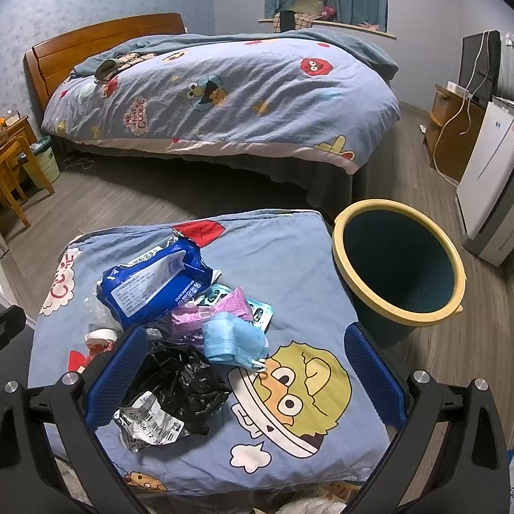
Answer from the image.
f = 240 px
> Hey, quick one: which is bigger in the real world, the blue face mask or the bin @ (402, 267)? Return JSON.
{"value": "bin"}
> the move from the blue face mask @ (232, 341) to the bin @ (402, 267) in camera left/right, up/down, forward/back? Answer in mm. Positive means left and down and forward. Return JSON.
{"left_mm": -372, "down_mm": -67, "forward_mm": 230}
